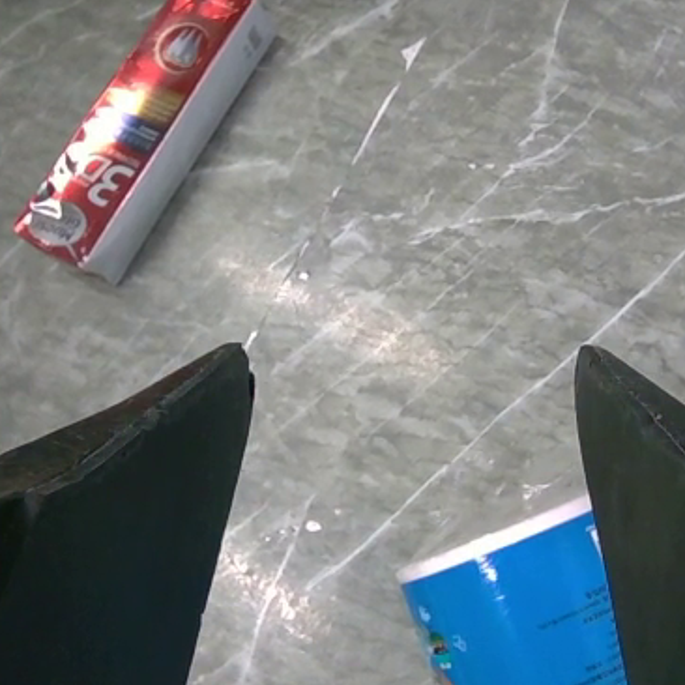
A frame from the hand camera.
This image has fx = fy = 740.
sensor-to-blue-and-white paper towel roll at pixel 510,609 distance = 28.0 cm.
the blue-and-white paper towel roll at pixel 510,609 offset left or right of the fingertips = Right: 3.4 cm.
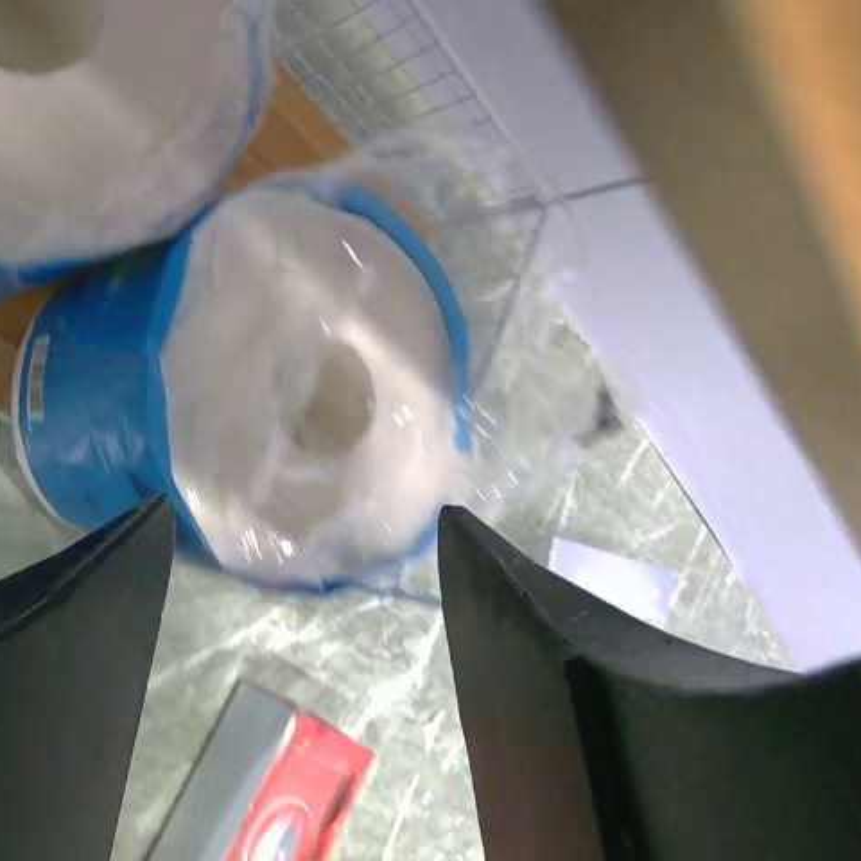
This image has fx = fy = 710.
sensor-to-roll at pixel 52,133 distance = 13.6 cm.
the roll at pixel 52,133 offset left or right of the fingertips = Left: 4.9 cm.
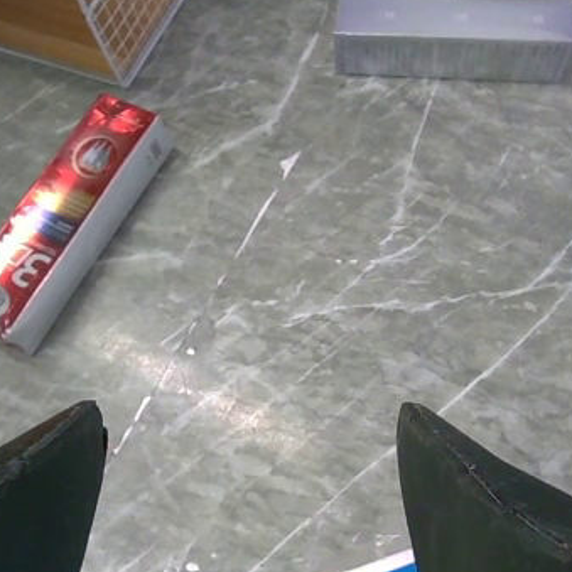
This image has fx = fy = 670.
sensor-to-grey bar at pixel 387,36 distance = 47.8 cm.
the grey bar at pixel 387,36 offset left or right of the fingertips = Right: 8.7 cm.
